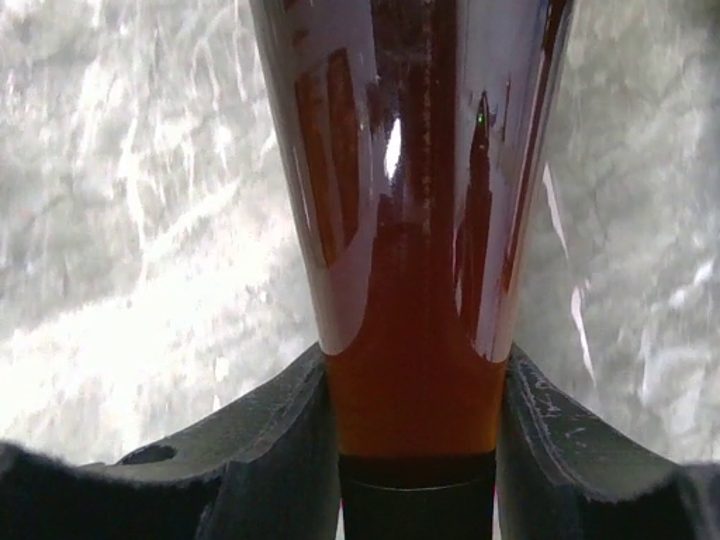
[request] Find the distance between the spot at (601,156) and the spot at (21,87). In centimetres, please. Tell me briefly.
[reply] 15.4 cm
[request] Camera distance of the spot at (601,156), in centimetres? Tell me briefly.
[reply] It's 16.7 cm away.
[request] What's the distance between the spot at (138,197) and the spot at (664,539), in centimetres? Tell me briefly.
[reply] About 15.6 cm apart.
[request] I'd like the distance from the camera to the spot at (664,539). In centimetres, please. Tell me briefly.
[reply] Depth: 3.7 cm.
